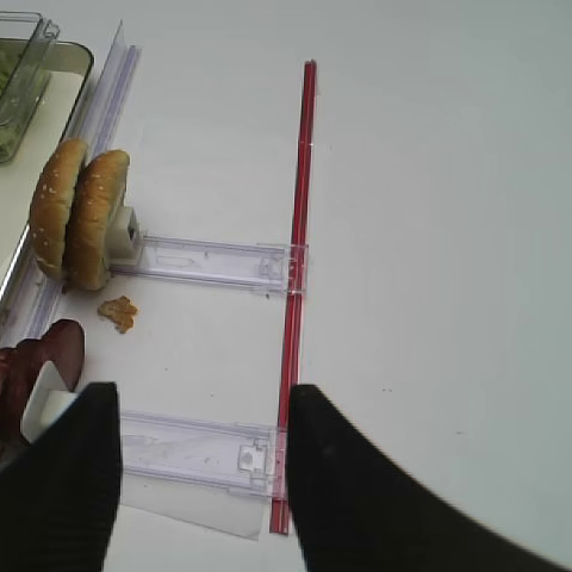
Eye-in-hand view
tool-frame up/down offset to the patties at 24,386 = 9.2cm down
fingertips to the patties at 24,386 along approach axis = 15.6cm
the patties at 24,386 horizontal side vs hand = left
